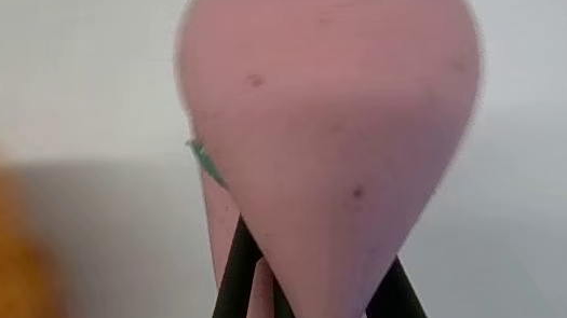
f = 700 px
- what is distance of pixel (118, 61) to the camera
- 297 mm
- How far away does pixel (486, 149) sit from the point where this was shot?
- 274 mm
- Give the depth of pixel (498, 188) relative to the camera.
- 272 mm
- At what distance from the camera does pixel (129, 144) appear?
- 294 mm
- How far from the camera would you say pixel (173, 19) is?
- 295 mm
